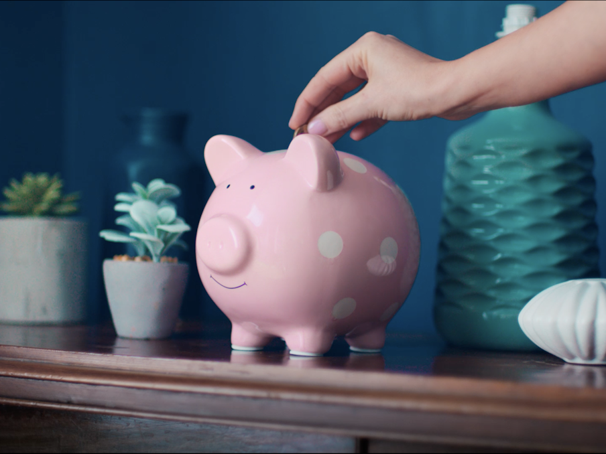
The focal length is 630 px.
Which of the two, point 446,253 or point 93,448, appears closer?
point 93,448

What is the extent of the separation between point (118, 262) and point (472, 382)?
466mm

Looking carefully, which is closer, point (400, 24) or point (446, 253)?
point (446, 253)

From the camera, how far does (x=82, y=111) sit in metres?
1.40

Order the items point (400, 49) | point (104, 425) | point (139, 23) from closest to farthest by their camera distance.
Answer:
point (104, 425) < point (400, 49) < point (139, 23)

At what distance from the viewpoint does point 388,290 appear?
650 mm

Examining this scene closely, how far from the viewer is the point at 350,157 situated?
2.26 feet

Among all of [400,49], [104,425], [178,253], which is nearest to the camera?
[104,425]

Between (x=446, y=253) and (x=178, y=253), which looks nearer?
(x=446, y=253)

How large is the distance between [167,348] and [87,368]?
0.34 ft

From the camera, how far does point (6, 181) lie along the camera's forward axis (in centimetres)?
129

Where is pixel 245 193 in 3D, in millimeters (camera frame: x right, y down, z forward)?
(-57, -34, 632)

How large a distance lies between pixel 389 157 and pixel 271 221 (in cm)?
60

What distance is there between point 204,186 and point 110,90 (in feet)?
1.29

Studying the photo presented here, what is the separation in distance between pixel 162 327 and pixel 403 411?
1.29ft

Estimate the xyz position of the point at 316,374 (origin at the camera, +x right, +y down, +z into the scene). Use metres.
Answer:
(0.01, 0.12, 0.50)

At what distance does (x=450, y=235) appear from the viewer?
812 mm

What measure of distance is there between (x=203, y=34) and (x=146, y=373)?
93 centimetres

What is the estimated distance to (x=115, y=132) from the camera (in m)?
1.37

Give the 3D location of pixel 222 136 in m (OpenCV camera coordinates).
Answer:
(-0.09, -0.10, 0.71)

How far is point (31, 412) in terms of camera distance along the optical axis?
0.61m

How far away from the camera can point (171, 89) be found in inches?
52.5

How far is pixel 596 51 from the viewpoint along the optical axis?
562 millimetres
